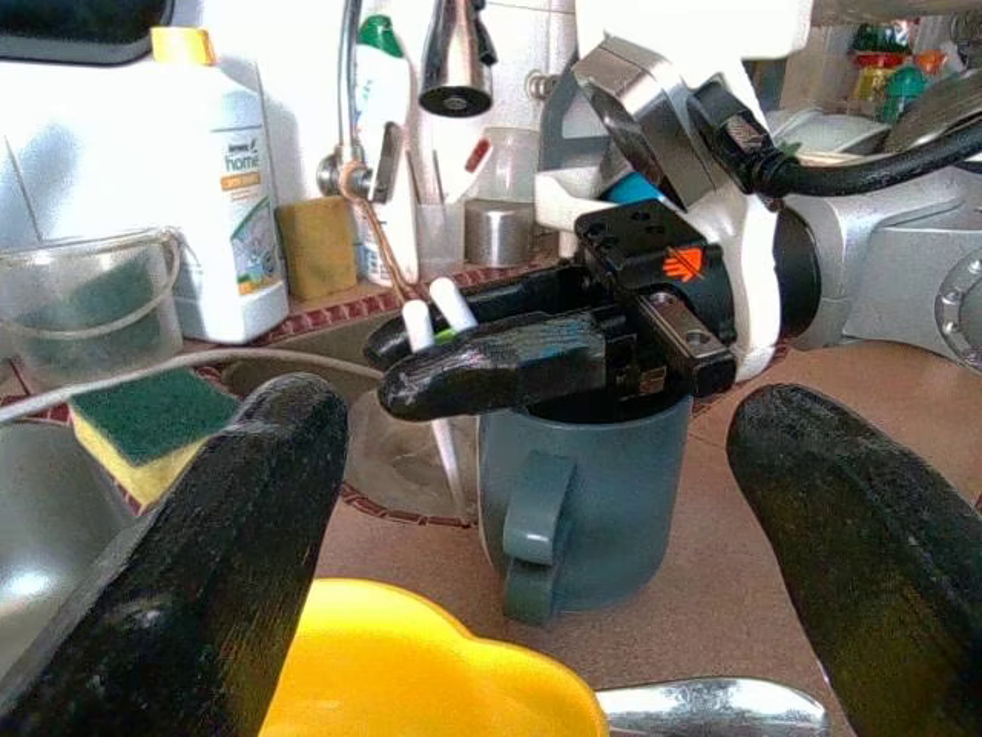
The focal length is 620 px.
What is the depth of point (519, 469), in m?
0.21
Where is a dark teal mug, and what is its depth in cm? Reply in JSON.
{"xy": [577, 495], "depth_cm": 21.1}
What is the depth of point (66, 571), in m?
0.43
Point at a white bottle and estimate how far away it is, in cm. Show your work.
Position in the image: (230, 290)
Endpoints: (156, 191), (270, 176)
Apparent size = √((270 − 156)² + (191 − 176)²) = 115 px
Real size ≈ 8.2 cm
Depth = focal length × real size / apparent size = 620 × 8.2 / 115 = 44.2 cm
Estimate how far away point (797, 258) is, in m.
0.19
